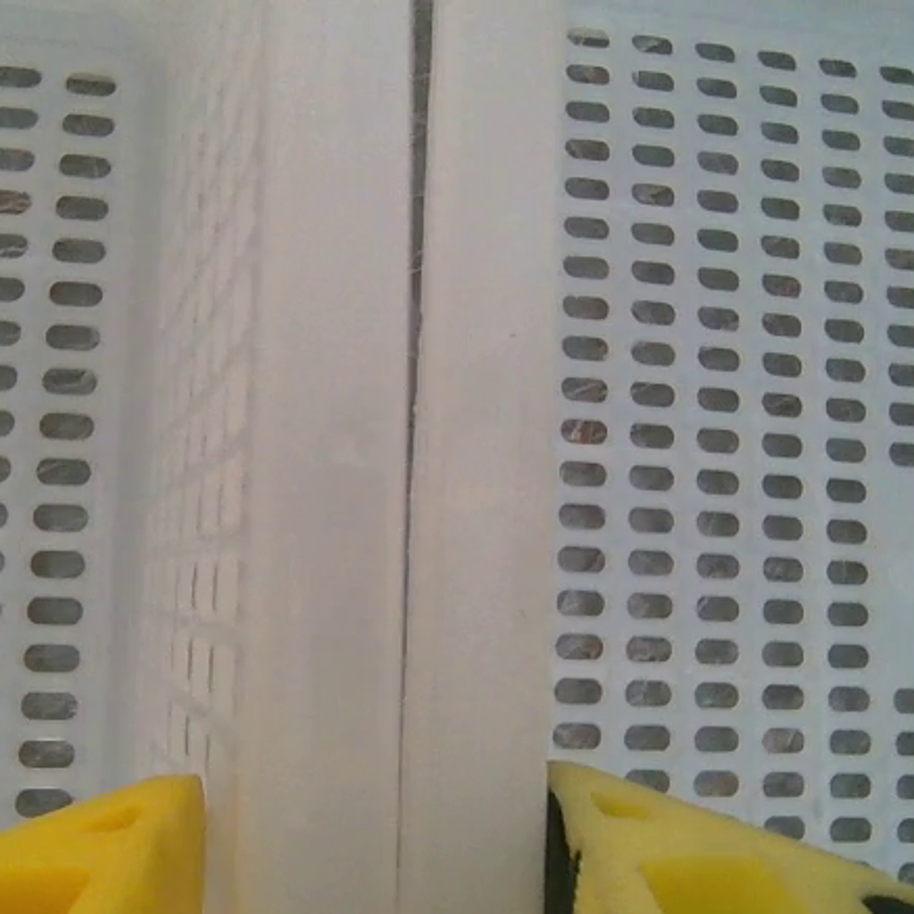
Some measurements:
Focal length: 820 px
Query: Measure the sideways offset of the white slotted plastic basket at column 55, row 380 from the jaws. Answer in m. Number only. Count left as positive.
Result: 0.065
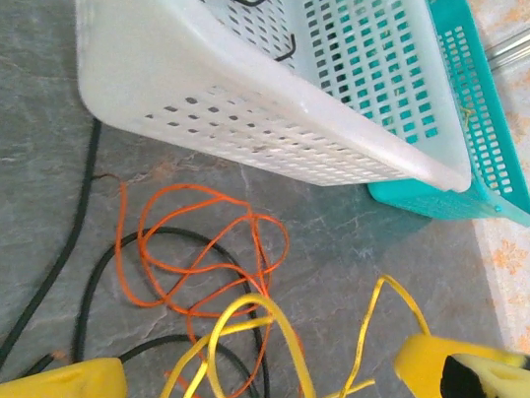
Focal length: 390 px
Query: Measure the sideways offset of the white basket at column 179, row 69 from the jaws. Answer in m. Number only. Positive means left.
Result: 0.032
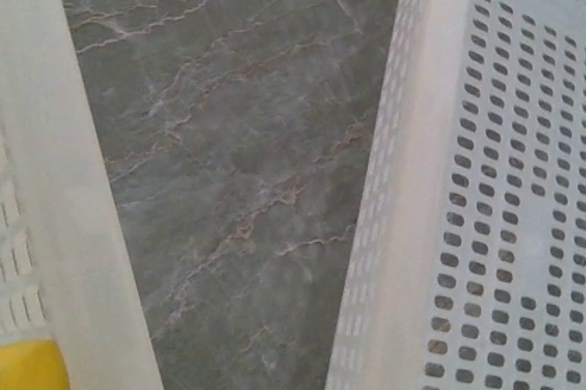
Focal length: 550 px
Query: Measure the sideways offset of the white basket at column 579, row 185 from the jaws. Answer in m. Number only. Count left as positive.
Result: -0.121
